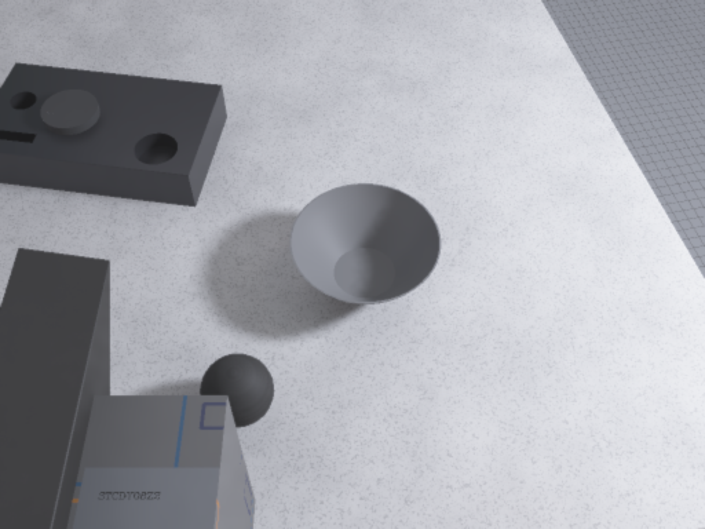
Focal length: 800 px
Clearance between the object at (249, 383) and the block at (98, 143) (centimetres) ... 14.2cm
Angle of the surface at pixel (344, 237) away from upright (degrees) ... 41 deg
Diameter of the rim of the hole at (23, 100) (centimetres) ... 1.9cm
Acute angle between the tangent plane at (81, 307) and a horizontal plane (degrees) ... 14 deg
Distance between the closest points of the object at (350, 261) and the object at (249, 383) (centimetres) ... 5.5cm
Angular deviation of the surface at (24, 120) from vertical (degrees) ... 90 deg
